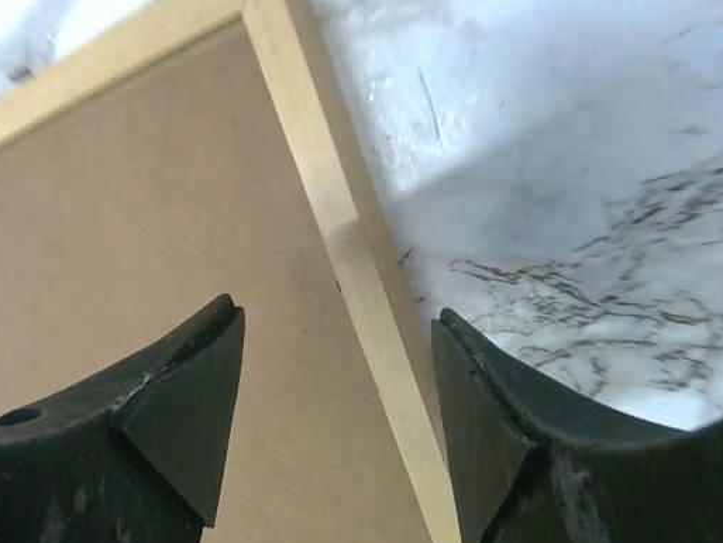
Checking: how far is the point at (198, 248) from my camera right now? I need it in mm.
About 214 mm.
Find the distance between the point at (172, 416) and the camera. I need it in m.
About 0.101 m.
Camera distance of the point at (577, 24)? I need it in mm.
About 137 mm.
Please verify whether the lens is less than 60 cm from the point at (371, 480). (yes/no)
Yes.
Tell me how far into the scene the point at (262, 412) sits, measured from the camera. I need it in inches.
About 9.3 in.
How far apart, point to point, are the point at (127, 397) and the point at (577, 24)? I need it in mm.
About 133 mm.
